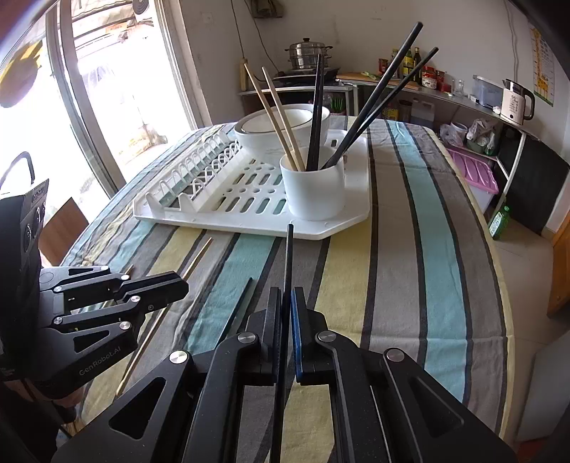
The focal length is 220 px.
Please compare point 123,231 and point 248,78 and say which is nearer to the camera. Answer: Point 123,231
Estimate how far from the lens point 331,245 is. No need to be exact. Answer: 9in
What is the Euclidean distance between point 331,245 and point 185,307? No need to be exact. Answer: 6in
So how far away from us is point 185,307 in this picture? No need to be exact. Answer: 8in
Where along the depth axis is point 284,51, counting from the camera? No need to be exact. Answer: 47in
